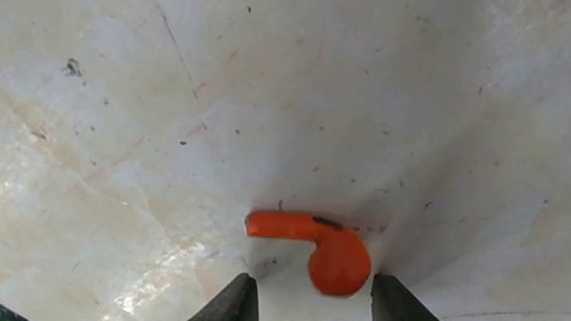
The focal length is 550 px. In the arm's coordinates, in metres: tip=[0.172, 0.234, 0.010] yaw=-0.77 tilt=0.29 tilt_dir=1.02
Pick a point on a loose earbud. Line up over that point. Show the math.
Loose earbud: at (334, 258)
Spot straight below the gripper: (318, 283)
Gap right in the image ≈ 0.004 m
Gap up in the image ≈ 0.011 m
Image right, in the arm's axes = (cos(yaw), sin(yaw)) = (cos(-0.77), sin(-0.77)) = (0.718, -0.696)
Image up, in the arm's axes = (-sin(yaw), cos(yaw)) = (0.696, 0.718)
Move = gap right * image right + gap up * image up = 0.004 * (0.718, -0.696) + 0.011 * (0.696, 0.718) = (0.011, 0.005) m
Target = tip + move = (0.172, 0.234) + (0.011, 0.005) = (0.183, 0.239) m
Length of the move = sqrt(0.011^2 + 0.005^2) = 0.012 m
Lined up before moving (within 0.02 m)? 0.012 < 0.02, so yes
